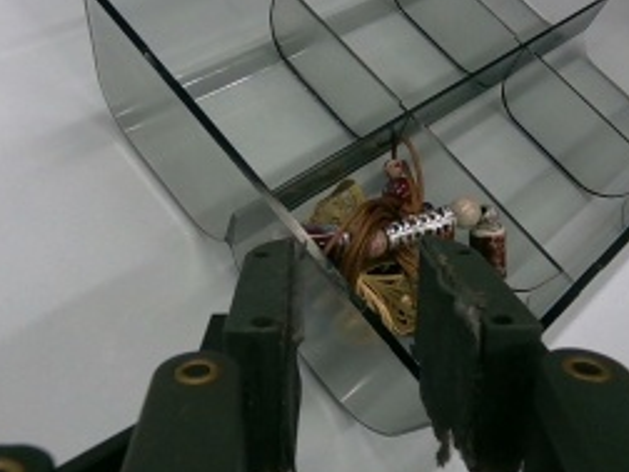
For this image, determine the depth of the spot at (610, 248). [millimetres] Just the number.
122
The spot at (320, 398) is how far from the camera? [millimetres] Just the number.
136
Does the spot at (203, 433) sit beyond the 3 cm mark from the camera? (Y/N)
Y.
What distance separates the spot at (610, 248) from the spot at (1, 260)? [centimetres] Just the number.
14.4
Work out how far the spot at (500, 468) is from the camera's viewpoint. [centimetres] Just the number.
6.5
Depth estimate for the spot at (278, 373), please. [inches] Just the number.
2.6
